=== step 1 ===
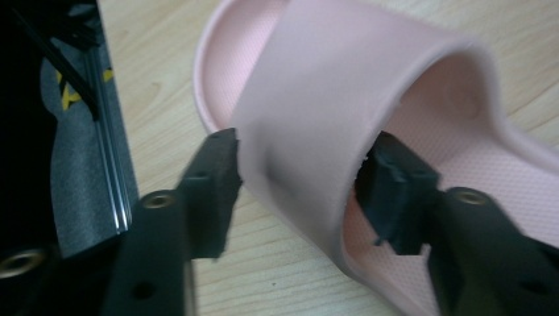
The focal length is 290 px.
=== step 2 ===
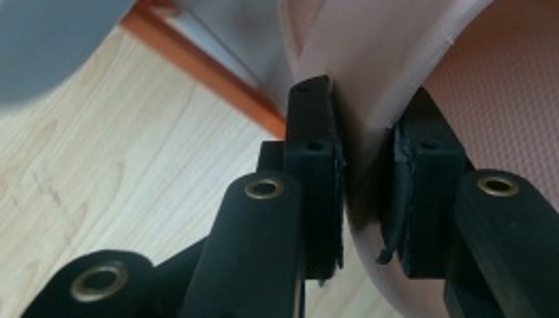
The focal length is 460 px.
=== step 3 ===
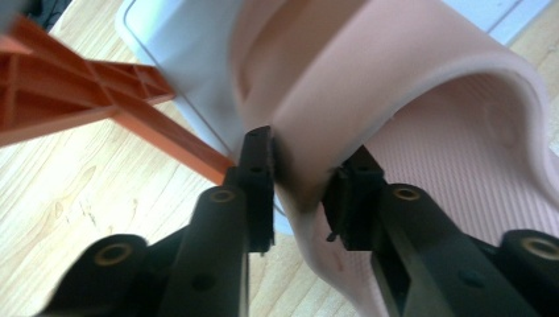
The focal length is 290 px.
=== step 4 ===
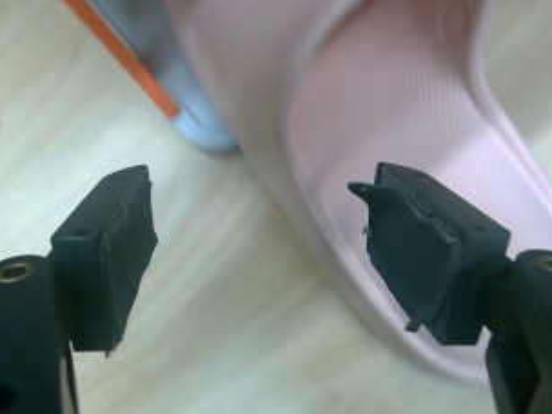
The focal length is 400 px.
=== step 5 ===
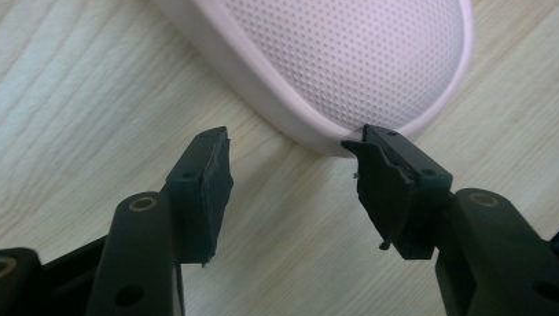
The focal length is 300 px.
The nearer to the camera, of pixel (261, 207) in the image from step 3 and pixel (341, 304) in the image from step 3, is pixel (261, 207) in the image from step 3.
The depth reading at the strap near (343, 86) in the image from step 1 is 0.088 metres.
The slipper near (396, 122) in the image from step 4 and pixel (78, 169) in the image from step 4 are 0.166 metres apart.
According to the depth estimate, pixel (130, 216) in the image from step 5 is 0.068 metres from the camera.
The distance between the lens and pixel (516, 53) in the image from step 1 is 0.137 metres.
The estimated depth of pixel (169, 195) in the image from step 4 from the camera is 0.200 metres.
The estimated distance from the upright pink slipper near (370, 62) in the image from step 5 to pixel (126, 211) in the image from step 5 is 0.082 metres.
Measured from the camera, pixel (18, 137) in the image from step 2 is 0.306 metres away.
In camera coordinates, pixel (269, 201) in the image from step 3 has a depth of 0.083 metres.
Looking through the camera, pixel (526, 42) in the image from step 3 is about 0.141 metres away.
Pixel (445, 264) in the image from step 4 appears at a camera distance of 0.081 metres.
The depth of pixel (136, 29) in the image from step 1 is 0.232 metres.
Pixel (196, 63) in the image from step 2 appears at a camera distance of 0.174 metres.
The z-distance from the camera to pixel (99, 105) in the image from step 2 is 0.277 metres.
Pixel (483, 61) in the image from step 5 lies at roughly 0.135 metres from the camera.
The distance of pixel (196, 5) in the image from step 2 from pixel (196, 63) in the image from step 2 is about 0.088 metres.
